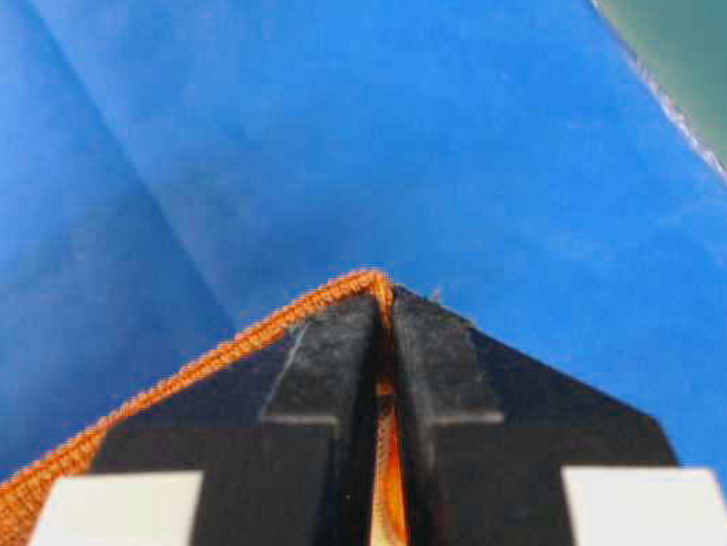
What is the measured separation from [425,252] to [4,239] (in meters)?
0.135

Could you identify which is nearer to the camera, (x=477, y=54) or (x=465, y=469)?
(x=465, y=469)

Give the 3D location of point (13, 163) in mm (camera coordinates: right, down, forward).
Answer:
(-115, -36, 299)

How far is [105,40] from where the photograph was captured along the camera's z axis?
1.021 ft

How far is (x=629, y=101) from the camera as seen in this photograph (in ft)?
1.014

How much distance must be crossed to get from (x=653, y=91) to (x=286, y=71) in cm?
12.7

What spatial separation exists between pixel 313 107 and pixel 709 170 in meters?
0.137

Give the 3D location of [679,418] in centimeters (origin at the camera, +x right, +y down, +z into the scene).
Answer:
(9.9, 4.6, 27.9)

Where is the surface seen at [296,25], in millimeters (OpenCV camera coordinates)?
(-23, -86, 313)

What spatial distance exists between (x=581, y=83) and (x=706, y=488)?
0.840 ft

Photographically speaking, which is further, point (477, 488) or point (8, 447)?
point (8, 447)

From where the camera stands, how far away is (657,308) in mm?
289

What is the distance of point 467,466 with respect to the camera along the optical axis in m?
0.077

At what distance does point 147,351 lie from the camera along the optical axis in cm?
28.1

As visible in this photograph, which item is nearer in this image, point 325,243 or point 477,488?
point 477,488

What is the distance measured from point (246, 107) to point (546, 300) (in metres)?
0.119

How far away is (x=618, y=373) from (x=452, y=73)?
0.379ft

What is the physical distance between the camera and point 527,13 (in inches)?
12.46

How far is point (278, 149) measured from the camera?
0.989 feet

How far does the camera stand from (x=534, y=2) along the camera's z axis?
1.044 feet

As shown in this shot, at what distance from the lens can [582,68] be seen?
0.312 meters
